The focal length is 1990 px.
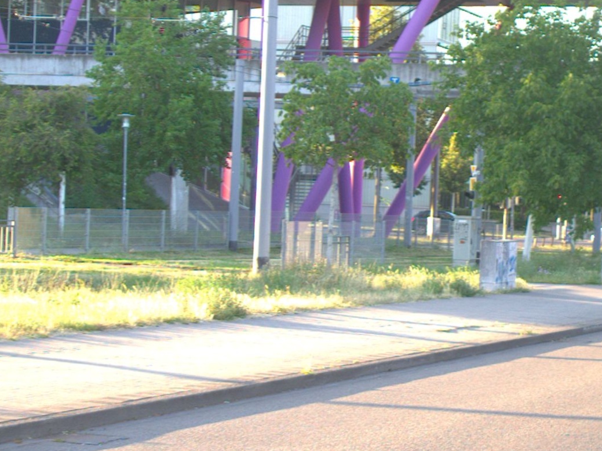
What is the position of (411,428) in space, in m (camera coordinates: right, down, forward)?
(0.81, 1.48, 14.62)

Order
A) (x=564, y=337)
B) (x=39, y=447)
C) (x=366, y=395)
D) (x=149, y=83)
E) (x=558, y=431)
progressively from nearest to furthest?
(x=39, y=447)
(x=558, y=431)
(x=366, y=395)
(x=564, y=337)
(x=149, y=83)

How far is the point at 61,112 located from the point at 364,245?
17576mm

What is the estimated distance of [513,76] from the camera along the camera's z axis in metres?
54.4

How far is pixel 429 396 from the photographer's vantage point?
56.9 feet

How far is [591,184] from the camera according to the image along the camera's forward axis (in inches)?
2113

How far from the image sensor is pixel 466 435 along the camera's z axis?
46.6 feet

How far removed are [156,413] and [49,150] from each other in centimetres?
4453

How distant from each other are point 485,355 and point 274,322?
111 inches

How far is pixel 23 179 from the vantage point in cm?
6155

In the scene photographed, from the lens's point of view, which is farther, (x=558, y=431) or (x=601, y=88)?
(x=601, y=88)

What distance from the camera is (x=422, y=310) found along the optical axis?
29.0 metres

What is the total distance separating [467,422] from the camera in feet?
50.0

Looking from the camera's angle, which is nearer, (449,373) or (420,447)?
(420,447)

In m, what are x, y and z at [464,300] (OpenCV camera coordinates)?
(2.71, 1.23, 32.93)

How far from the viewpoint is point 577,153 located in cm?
5312

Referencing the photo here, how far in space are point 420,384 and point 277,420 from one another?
4.02 m

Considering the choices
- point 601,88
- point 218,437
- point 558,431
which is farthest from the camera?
point 601,88

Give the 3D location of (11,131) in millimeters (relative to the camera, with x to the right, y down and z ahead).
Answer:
(-9550, -3095, 65350)

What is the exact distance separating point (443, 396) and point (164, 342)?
407cm

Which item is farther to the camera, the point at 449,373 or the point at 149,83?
the point at 149,83

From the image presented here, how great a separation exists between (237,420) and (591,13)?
4228 cm

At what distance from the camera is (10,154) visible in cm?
6002
